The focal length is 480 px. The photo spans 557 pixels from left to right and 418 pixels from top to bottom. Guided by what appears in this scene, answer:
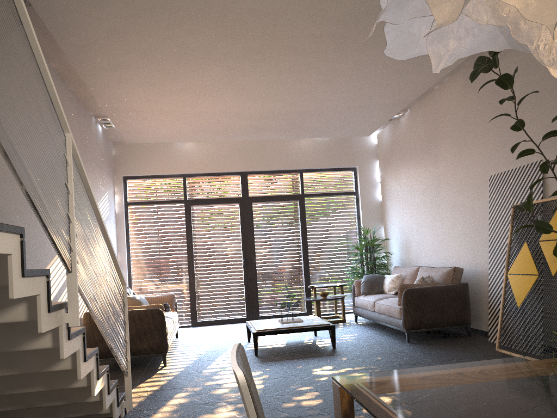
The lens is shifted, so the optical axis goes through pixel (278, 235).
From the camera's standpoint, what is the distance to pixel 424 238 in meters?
7.86

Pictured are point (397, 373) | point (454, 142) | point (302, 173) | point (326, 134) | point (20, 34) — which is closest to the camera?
point (397, 373)

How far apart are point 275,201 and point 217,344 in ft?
11.3

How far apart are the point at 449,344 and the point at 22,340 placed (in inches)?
191

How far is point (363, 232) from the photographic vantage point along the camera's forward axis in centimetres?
886

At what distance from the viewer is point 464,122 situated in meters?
6.47

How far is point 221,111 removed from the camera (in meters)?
7.21

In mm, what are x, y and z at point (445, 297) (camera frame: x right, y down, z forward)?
(2138, 791, 6157)

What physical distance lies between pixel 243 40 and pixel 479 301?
4.40 metres

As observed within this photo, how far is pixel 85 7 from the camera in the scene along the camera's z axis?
412cm

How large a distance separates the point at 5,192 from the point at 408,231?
6.39 metres

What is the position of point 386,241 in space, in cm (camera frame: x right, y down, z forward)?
(214, 12, 953)

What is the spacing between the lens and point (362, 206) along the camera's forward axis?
9.59 meters

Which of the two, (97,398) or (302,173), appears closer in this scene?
(97,398)

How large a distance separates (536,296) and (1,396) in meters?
4.74

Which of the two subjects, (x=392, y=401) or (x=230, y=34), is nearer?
(x=392, y=401)

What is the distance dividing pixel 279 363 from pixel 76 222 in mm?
3389

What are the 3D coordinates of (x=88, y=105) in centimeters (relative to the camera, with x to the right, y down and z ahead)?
(-273, -187, 691)

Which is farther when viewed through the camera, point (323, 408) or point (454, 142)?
point (454, 142)

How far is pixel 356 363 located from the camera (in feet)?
16.9

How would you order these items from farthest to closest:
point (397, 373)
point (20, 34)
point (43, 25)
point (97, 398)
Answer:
point (43, 25)
point (97, 398)
point (20, 34)
point (397, 373)

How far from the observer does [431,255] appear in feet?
25.1

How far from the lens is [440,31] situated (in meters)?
1.27
